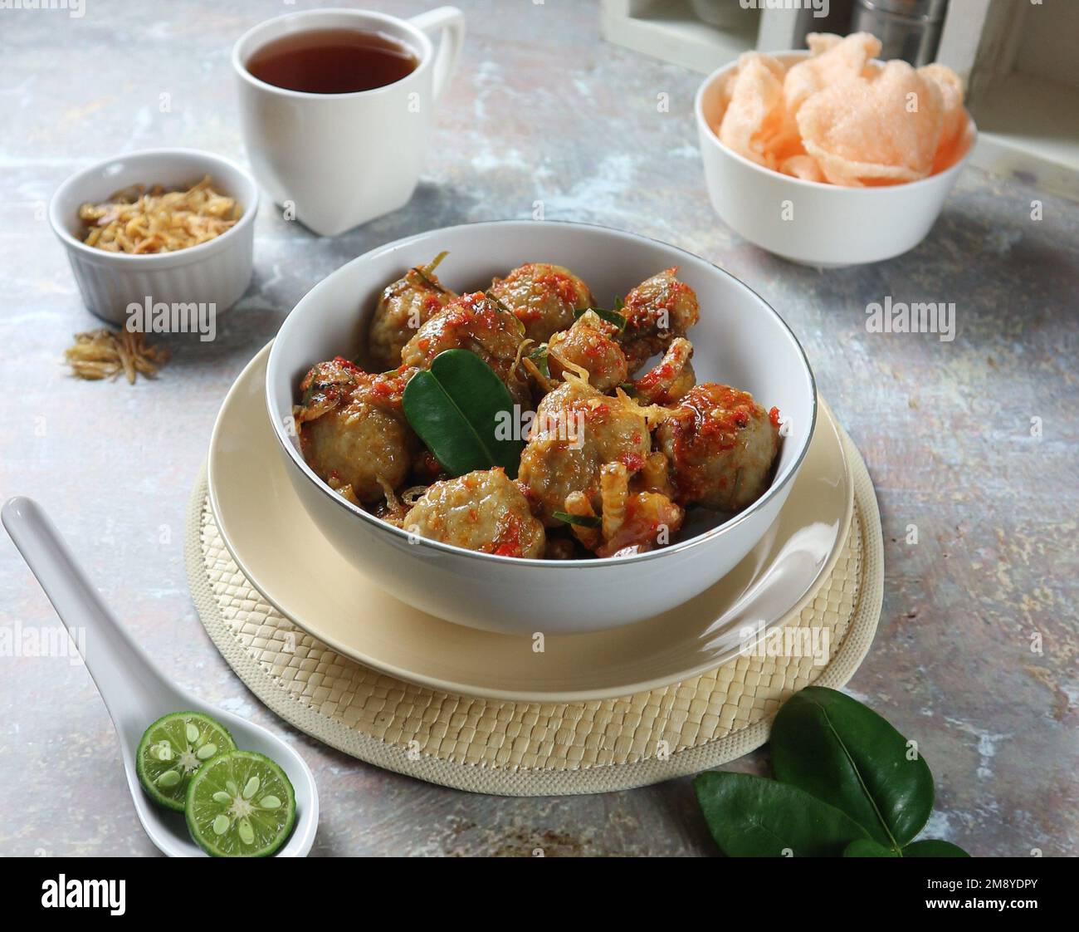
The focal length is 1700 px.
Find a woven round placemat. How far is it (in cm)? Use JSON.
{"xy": [531, 727], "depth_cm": 55.3}
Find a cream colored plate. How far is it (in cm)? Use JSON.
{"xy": [484, 654], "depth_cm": 54.6}
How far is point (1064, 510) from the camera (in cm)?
66.0
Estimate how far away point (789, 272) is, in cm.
79.6
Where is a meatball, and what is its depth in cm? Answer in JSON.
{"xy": [579, 445], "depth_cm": 54.5}
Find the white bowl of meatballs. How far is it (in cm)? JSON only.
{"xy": [578, 406], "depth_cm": 55.0}
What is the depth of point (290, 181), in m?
0.78
